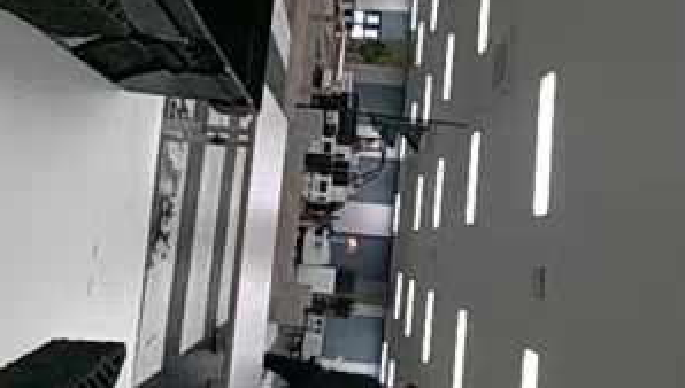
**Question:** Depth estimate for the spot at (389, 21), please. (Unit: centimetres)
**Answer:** 1066.8 centimetres.

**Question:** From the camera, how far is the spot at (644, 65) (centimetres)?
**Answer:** 317.0 centimetres.

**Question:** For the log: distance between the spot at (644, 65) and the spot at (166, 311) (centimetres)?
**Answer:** 329.1 centimetres.

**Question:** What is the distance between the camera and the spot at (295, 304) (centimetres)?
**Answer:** 715.6 centimetres.

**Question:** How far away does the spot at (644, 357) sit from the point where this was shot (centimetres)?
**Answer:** 284.3 centimetres.

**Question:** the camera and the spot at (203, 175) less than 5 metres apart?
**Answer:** Yes.

